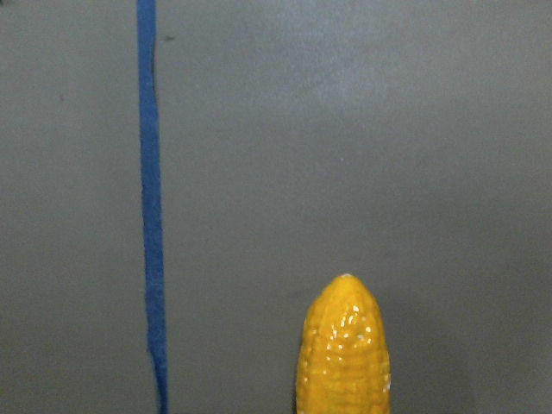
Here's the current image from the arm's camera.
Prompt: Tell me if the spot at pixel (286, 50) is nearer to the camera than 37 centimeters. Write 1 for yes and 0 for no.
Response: 1

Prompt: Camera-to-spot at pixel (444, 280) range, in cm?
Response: 19.3

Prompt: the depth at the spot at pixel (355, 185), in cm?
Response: 19.6

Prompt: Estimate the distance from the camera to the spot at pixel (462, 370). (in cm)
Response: 19.1

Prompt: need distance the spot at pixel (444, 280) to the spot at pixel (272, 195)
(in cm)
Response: 9.3

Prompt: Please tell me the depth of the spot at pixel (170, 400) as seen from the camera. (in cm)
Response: 19.7

